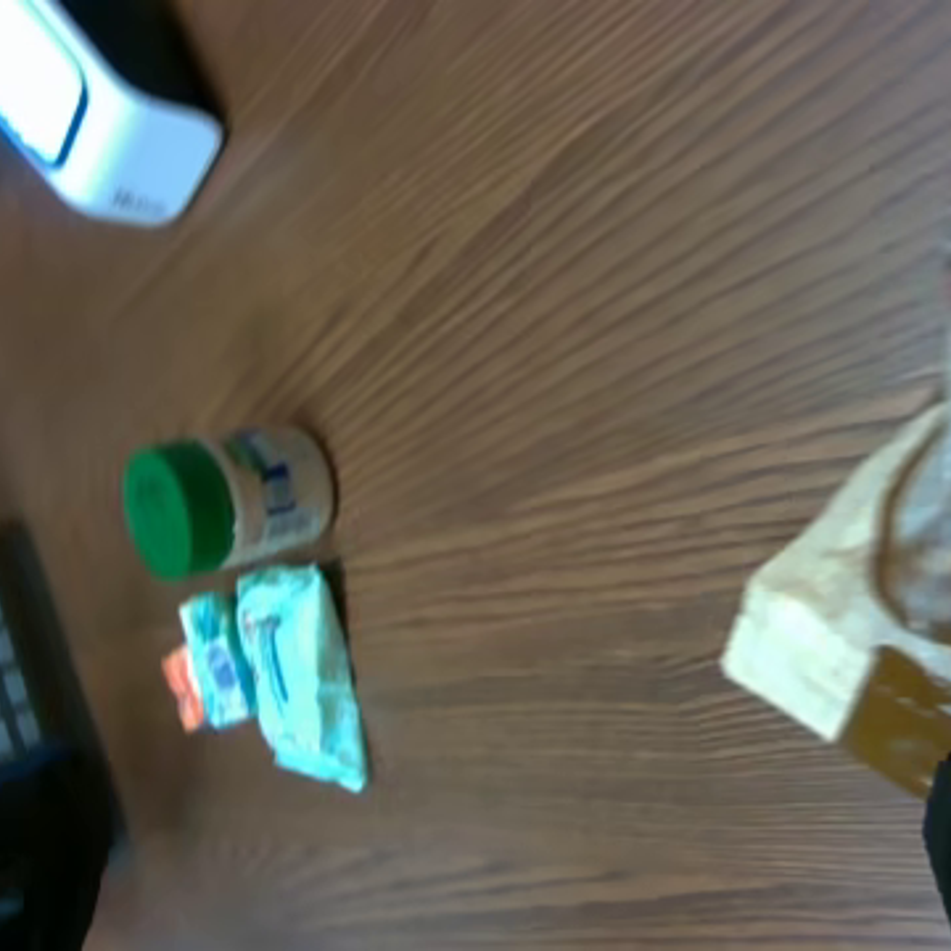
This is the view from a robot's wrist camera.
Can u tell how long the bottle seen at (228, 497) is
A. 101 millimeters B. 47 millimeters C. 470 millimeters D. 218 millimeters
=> A
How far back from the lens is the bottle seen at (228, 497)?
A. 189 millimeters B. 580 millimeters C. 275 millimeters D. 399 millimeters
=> D
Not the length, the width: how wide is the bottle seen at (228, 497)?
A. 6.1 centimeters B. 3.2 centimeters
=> A
